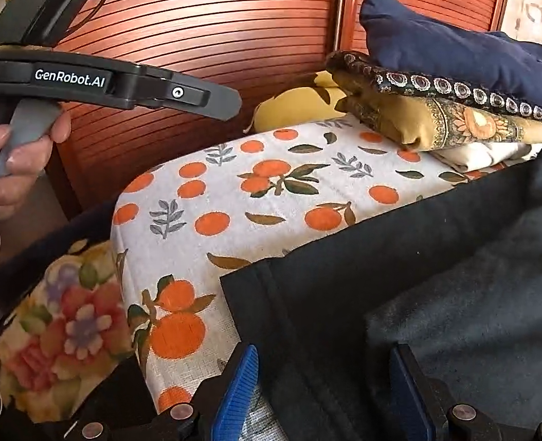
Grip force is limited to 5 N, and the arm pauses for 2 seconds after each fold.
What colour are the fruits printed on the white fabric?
Orange
How do pixel 511,67 and pixel 383,353 compare, which is closer to the camera? Tell me briefly.
That's pixel 383,353.
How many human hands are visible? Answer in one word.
One
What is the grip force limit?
The grip force limit is 5 N.
I'm trying to figure out if pixel 375,183 or pixel 463,389 is closer to the camera. Which? Tell me briefly.
Pixel 463,389, it seems.
How much farther from the viewer is pixel 526,120 than pixel 521,418? Tell me briefly.
About 6.7 inches.
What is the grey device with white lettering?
A hand-held gripper
Determine whether the floral blanket at 63,326 is located at a distance greater than 20 inches from the camera. True or false?
false
